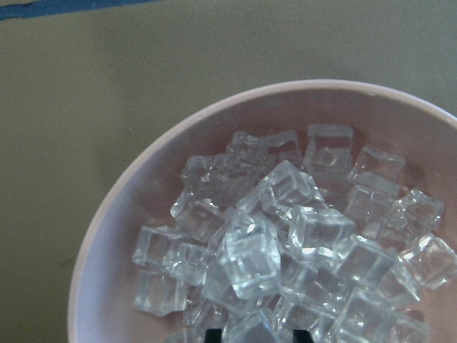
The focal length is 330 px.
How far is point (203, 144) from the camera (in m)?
0.165
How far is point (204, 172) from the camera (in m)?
0.176
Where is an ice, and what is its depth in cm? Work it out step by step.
Position in the image: (161, 293)
Opposite edges: (137, 289), (186, 301)
Apparent span = √((186 − 137)² + (301 − 289)²) = 50 px
True span ≈ 2.8 cm
Depth = focal length × true span ÷ apparent span = 330 × 2.8 ÷ 50 = 18.5 cm
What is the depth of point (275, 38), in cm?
21.9
